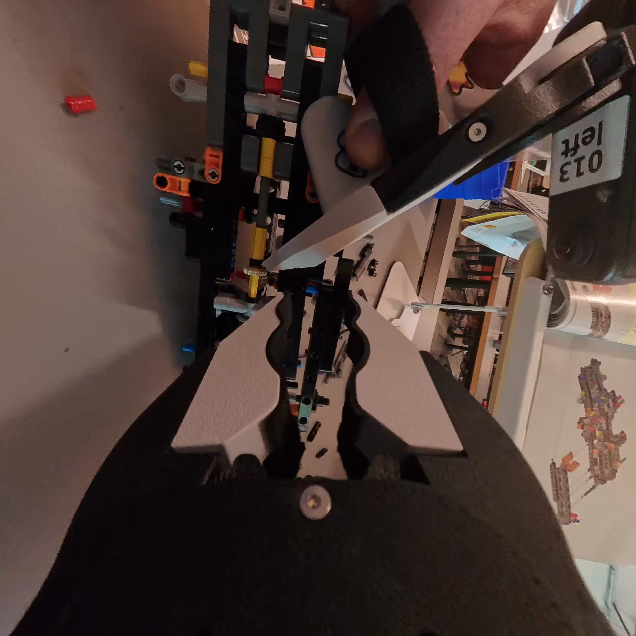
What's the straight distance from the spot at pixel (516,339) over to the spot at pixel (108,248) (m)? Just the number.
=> 0.360
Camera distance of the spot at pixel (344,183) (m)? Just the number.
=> 0.119
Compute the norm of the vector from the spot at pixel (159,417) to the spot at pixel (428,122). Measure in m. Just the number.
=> 0.129
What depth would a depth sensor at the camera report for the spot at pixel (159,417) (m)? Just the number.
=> 0.069
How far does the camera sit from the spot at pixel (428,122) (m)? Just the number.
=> 0.097
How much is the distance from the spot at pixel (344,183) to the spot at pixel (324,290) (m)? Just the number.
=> 0.054
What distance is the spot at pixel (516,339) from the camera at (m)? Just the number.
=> 0.289
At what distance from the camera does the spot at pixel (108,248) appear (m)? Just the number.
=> 0.134
